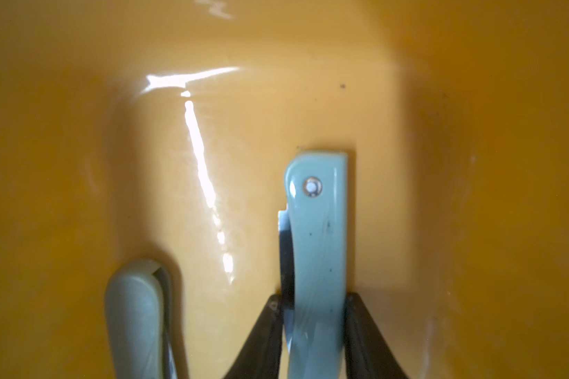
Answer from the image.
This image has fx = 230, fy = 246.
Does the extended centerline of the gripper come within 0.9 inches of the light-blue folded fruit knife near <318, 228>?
No.
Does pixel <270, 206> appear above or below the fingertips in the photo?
Above.
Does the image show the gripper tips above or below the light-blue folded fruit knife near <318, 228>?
Below.
